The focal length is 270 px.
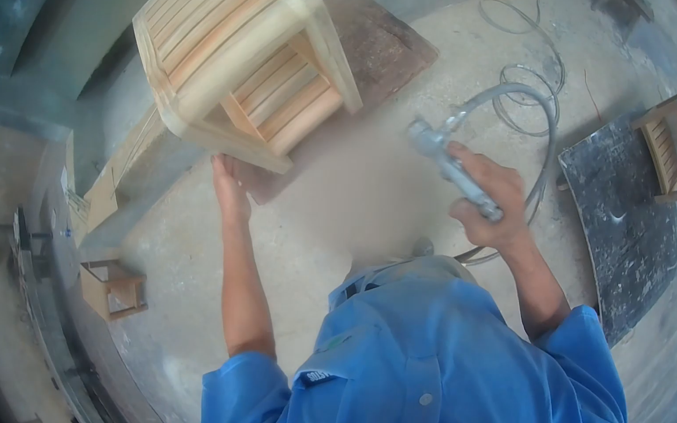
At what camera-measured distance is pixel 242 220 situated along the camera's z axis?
0.436 meters

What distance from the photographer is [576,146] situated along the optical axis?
0.895m

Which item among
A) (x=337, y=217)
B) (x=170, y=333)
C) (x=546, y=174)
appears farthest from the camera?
(x=170, y=333)

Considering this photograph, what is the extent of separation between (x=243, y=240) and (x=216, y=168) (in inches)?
5.42

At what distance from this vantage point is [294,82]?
0.633 meters

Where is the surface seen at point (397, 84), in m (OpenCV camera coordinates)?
(0.168, -0.367, 0.710)

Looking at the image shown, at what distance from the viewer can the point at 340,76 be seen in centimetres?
52.1

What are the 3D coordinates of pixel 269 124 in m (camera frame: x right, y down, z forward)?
(-0.176, -0.216, 0.643)

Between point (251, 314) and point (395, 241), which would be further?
point (395, 241)

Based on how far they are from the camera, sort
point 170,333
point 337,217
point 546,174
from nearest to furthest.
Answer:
point 546,174 < point 337,217 < point 170,333

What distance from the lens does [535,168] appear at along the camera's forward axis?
115.7 cm

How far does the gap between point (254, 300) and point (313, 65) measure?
57.7 centimetres

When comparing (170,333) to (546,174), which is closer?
(546,174)

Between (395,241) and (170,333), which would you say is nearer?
(395,241)

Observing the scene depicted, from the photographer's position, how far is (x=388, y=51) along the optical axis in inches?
28.44

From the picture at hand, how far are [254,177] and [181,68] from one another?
48.1cm

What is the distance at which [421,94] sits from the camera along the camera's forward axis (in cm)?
131.3

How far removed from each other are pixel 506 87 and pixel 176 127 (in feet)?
1.433

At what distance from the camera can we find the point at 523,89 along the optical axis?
0.706 ft

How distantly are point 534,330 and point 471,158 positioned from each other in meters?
0.285

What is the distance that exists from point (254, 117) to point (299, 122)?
0.420 feet

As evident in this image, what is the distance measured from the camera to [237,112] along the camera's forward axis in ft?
2.160

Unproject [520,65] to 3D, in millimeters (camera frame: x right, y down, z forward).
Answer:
(1104, -882, 1200)
